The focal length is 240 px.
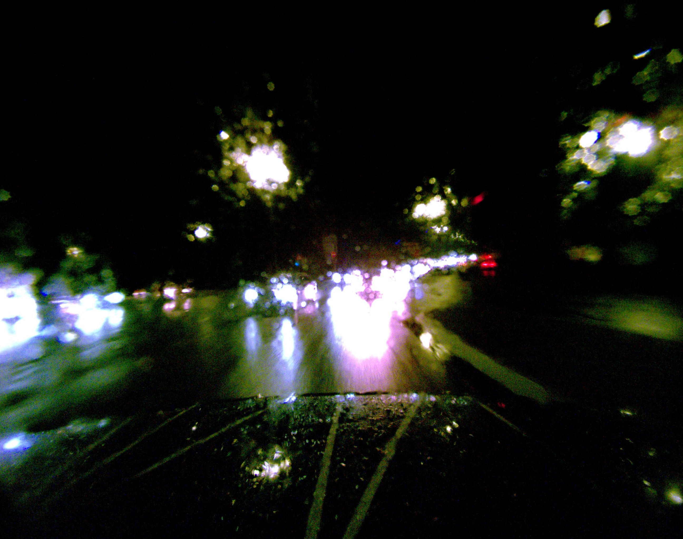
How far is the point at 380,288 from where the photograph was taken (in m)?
14.4

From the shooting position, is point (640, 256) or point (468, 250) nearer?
point (468, 250)

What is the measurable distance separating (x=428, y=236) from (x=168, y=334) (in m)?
25.3

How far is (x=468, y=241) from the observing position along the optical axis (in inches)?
269

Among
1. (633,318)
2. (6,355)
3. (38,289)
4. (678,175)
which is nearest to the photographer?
(6,355)

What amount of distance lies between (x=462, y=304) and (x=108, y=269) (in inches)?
2505

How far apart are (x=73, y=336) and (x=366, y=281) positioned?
1200cm

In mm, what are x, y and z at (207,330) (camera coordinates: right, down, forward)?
(-4053, 1758, 7167)

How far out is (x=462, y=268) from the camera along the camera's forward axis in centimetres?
695

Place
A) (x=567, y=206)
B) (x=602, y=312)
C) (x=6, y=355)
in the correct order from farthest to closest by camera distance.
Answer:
(x=567, y=206), (x=602, y=312), (x=6, y=355)

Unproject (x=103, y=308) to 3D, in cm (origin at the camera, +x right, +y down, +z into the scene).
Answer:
(-1568, 236, 1570)

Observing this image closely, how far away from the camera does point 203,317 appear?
961 cm

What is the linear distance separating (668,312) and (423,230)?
2101cm

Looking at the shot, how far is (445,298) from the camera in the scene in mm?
11538

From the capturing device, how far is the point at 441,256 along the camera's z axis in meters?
36.8

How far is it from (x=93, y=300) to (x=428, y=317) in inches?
802

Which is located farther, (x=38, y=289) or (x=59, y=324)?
(x=38, y=289)

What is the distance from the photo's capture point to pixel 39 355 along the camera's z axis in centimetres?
549

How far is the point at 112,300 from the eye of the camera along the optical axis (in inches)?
636

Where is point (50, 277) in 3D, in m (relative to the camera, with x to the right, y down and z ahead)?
(-54.85, 0.91, 45.09)

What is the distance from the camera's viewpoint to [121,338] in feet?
21.8

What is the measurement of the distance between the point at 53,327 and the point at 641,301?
21.5 metres

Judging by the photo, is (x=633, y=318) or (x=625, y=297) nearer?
(x=633, y=318)
